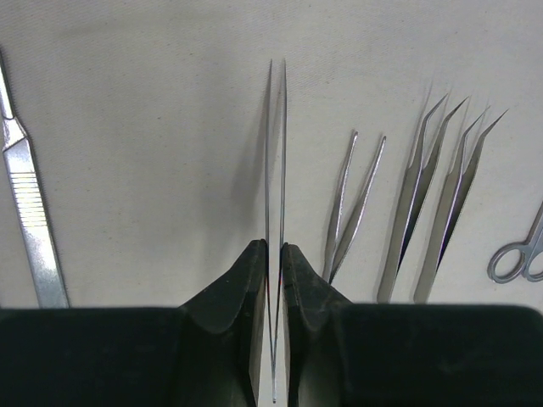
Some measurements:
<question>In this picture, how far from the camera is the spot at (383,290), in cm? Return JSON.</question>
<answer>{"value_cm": 20.6}</answer>
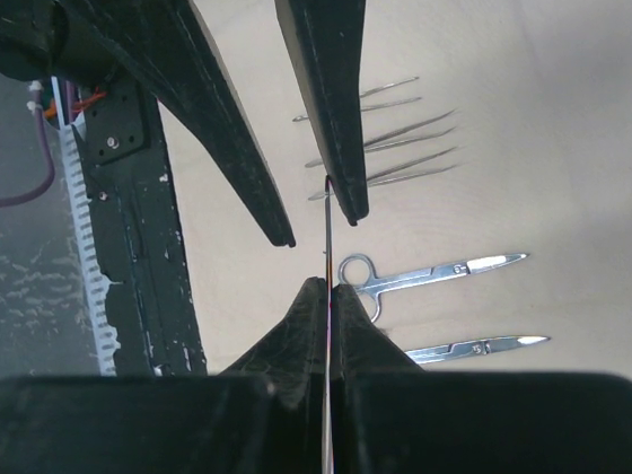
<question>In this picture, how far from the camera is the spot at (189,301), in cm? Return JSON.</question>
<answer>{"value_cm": 43.7}</answer>
